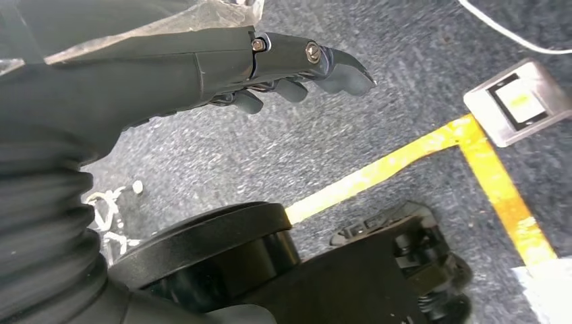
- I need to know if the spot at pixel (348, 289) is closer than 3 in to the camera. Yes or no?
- No
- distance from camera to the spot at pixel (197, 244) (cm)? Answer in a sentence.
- The distance from the camera to the spot at pixel (197, 244) is 13.4 cm.
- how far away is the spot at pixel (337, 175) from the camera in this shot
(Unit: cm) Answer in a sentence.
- The spot at pixel (337, 175) lies at roughly 67.0 cm from the camera.
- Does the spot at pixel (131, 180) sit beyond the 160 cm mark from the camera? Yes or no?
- No
